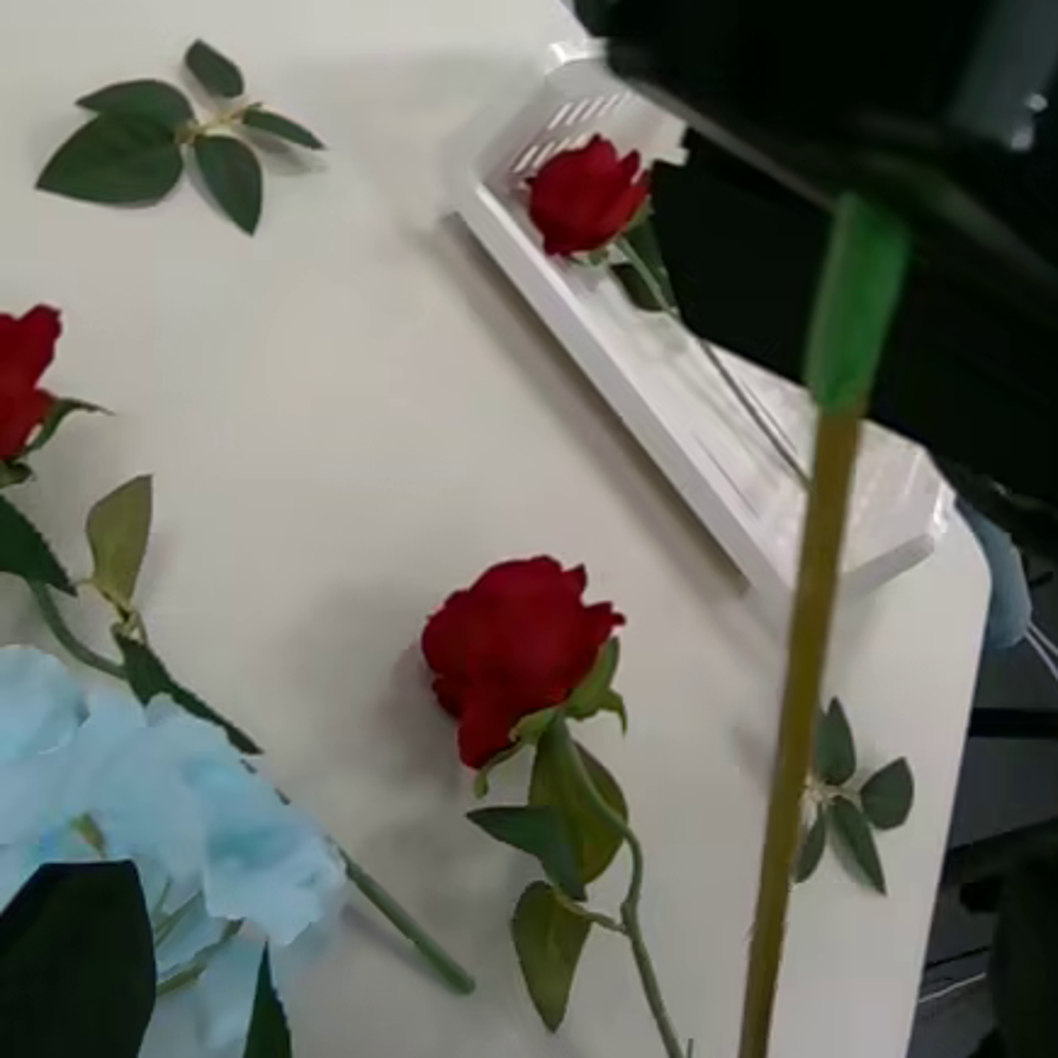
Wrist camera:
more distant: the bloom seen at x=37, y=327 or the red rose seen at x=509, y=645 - the red rose
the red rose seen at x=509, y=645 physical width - 0.075 metres
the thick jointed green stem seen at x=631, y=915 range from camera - 0.397 metres
